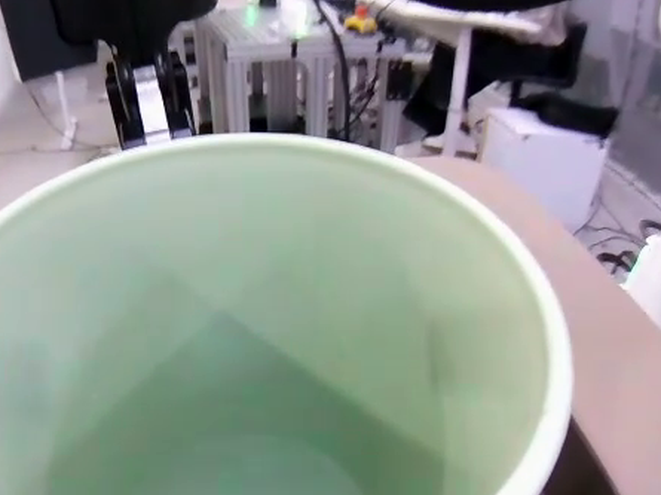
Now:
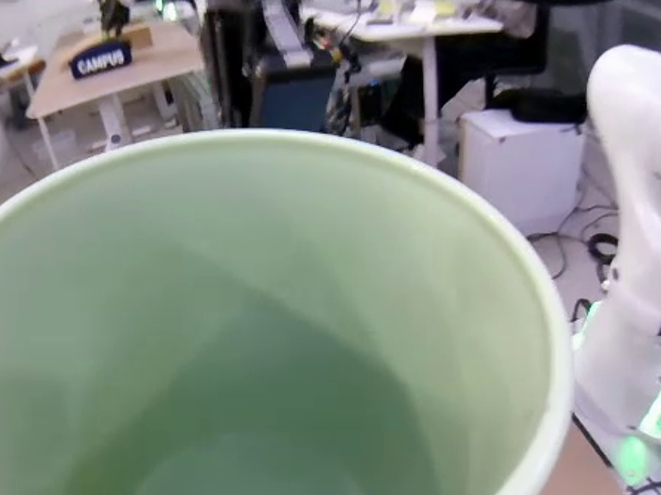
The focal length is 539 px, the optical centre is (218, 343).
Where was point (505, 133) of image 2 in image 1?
[529, 131]
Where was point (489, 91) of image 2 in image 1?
[515, 93]
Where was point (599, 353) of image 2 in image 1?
[653, 290]
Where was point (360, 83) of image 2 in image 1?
[391, 56]
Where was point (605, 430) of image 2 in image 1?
hidden
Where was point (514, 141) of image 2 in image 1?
[537, 140]
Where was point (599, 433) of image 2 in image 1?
hidden
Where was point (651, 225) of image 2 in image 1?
out of view
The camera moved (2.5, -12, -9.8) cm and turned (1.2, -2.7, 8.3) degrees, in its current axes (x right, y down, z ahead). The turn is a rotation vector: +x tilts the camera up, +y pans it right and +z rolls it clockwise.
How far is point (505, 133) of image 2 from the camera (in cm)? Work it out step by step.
In image 1: (529, 131)
Lens distortion: too large to triangulate
Depth ≈ 167.7 cm
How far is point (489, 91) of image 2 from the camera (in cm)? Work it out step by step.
In image 1: (515, 93)
Lens distortion: too large to triangulate
Depth ≈ 213.6 cm
